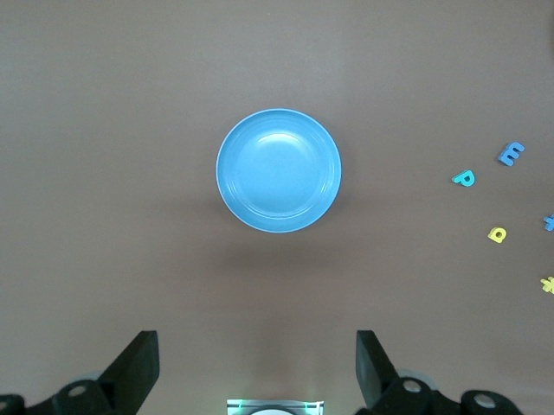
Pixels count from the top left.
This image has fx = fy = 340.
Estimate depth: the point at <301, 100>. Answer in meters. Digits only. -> 0.527
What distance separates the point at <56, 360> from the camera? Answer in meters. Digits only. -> 0.637
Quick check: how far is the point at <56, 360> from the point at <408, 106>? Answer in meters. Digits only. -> 0.784
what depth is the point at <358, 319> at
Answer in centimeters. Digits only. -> 62.2
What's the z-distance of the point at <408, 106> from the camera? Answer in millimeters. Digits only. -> 531
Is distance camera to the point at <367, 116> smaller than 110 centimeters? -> yes
